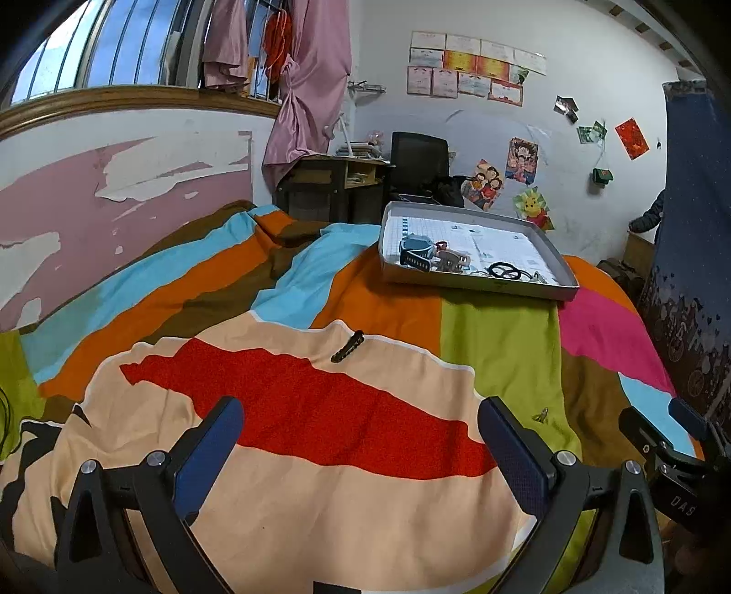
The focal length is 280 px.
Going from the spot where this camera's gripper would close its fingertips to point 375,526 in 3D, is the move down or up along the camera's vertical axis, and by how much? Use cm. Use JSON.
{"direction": "down", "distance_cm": 11.9}

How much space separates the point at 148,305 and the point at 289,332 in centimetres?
41.0

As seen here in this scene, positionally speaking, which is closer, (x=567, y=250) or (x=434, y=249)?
(x=434, y=249)

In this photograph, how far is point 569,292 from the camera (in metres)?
0.38

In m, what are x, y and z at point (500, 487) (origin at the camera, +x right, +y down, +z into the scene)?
(0.125, 0.151, 0.197)

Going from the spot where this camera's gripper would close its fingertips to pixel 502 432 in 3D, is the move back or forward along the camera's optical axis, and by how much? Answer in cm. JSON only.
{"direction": "back", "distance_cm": 4.7}

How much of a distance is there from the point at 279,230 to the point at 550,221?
2142 millimetres

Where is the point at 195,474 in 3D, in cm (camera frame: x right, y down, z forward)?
(-5.0, 4.7, 6.5)

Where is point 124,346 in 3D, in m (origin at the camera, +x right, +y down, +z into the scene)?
(-0.440, 0.051, 0.384)

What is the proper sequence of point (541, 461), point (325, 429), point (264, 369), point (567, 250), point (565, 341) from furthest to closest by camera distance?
point (567, 250) → point (565, 341) → point (264, 369) → point (325, 429) → point (541, 461)

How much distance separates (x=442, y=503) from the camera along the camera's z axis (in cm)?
19.0

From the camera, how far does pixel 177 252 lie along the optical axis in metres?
0.68

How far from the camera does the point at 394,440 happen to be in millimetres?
239

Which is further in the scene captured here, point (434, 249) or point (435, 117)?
point (435, 117)

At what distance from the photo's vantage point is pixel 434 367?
32.1 centimetres

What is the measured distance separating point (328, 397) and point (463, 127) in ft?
7.61

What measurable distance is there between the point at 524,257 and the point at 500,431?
0.50 meters

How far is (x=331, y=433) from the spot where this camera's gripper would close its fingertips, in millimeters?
129

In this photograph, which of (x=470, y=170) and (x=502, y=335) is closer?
(x=502, y=335)

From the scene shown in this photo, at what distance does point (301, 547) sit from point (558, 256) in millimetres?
597

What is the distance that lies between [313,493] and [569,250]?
8.518ft

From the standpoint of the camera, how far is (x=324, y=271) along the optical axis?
503 millimetres

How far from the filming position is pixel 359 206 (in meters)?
2.31

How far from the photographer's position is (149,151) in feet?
1.81

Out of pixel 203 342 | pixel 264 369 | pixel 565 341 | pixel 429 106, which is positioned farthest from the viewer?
pixel 429 106

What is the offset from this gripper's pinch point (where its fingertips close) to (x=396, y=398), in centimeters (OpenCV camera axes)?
(3.6, 4.8, 15.1)

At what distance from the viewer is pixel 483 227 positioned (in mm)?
565
